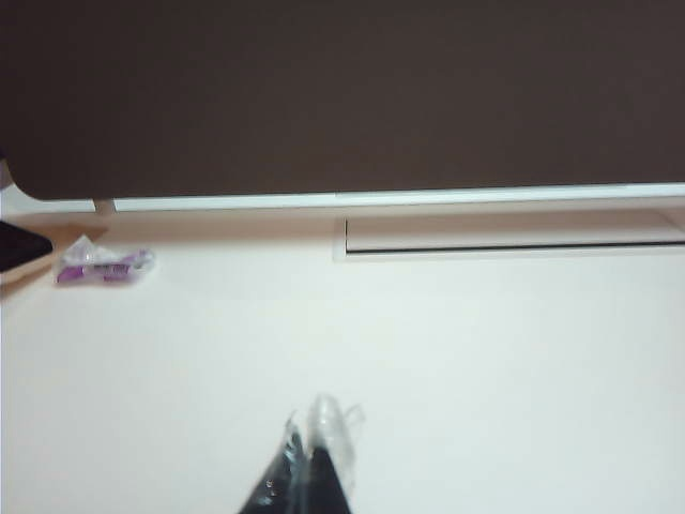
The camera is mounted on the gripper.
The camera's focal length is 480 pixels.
closest between the surface at (x=177, y=18) and the surface at (x=578, y=354): The surface at (x=578, y=354)
closest between the surface at (x=236, y=289) and the surface at (x=119, y=148): The surface at (x=236, y=289)
range the surface at (x=191, y=151) to the surface at (x=578, y=354): 45.4cm
sensor-to-surface at (x=514, y=114) distance: 54.9cm
